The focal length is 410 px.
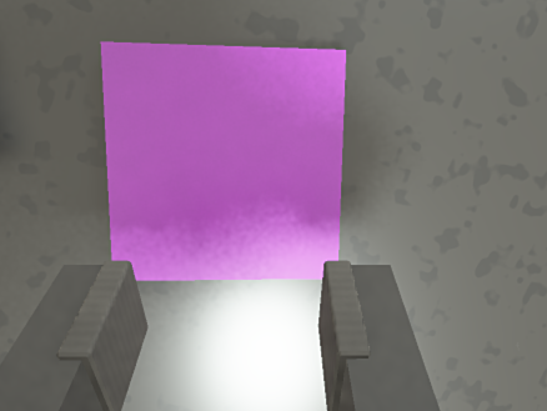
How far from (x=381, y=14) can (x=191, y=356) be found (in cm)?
12.6

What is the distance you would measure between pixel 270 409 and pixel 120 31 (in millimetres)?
132

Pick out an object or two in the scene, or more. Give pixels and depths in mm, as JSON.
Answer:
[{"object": "tile", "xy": [224, 159], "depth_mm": 122}]

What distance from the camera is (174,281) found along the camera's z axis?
0.439 feet

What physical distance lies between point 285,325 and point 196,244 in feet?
0.137

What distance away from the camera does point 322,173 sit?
12.4 cm

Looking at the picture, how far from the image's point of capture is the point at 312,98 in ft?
0.397

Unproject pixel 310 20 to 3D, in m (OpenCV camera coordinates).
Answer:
(0.011, -0.056, 0.124)

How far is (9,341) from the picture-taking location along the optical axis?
134mm

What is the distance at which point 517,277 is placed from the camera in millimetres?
139

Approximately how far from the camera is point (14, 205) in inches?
5.03

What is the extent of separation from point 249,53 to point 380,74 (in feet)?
0.137

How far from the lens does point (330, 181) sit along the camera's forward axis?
0.410 feet

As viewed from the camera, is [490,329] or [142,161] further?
[490,329]

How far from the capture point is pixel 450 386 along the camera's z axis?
144 millimetres

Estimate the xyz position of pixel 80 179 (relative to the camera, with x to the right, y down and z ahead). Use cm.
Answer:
(-6.0, -0.8, 12.8)
